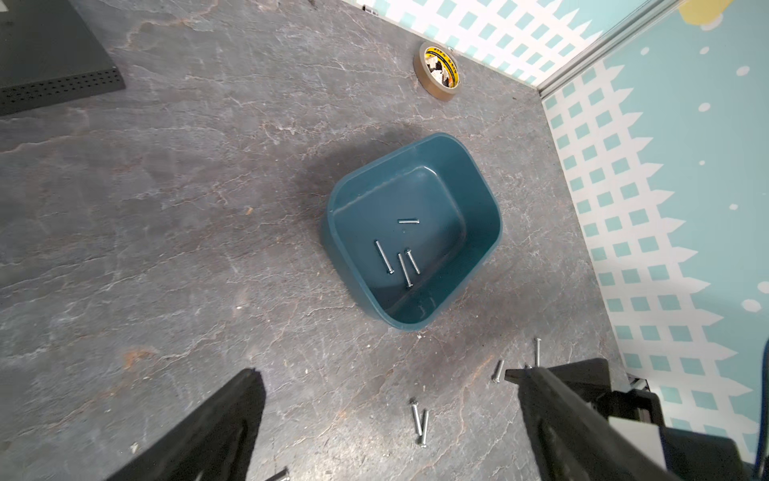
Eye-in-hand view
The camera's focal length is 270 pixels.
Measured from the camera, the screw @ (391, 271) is 33.2 centimeters away.
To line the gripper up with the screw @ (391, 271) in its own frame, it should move 0.5 centimeters to the right and 10.1 centimeters down.
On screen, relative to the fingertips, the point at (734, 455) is lower.
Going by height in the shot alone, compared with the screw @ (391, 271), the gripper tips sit lower.
